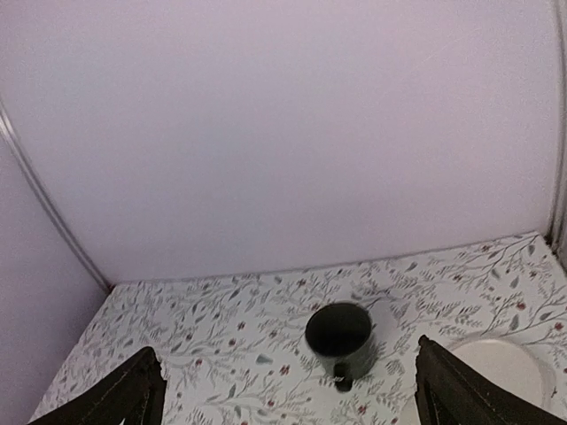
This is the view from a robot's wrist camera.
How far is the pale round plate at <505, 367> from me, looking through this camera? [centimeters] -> Approx. 27.6 cm.
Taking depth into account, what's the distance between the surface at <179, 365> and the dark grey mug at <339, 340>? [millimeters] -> Approx. 312 mm.
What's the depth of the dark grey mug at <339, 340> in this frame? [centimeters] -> Approx. 41.1 cm.
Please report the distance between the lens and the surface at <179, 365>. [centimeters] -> Approx. 49.9 cm.
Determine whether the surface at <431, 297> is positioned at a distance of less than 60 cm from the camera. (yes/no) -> Yes.
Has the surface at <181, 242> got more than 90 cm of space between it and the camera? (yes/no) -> No.
